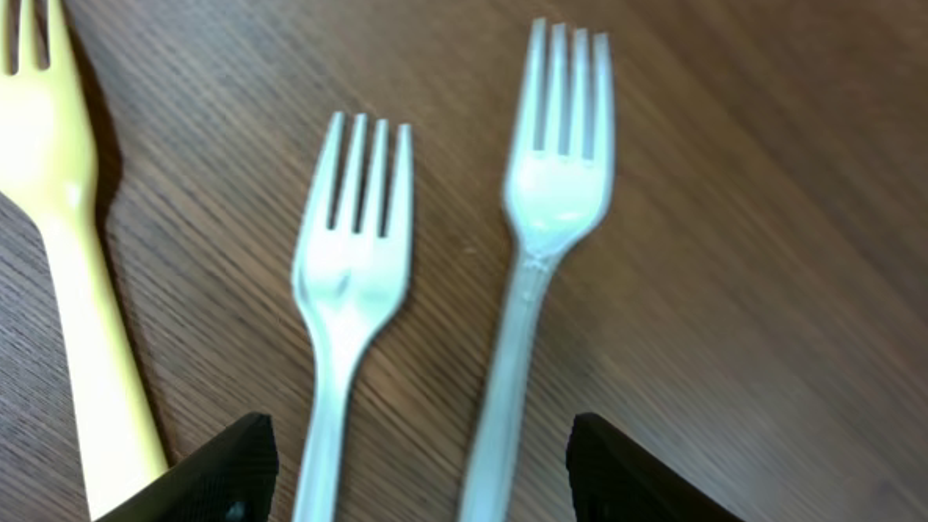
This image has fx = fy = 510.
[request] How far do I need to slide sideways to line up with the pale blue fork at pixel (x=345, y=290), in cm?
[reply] 1.9 cm left.
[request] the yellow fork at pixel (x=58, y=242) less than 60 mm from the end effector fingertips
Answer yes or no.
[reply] No.
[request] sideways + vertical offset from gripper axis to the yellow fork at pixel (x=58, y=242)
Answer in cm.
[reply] 8.9 cm left / 2.2 cm up.
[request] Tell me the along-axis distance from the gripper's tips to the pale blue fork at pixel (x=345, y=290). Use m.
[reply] 0.039 m.
